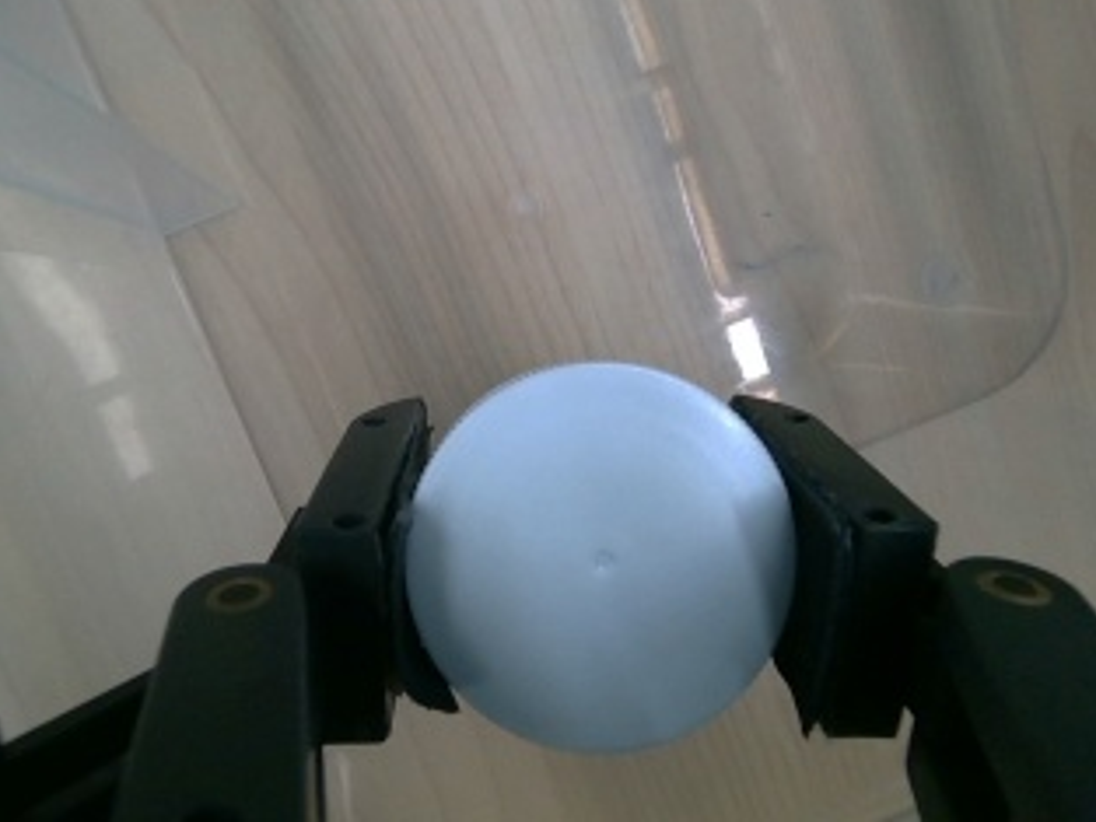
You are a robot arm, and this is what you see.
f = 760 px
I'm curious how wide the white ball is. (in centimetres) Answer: 4.0 cm
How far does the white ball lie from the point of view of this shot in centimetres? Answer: 7.8 cm
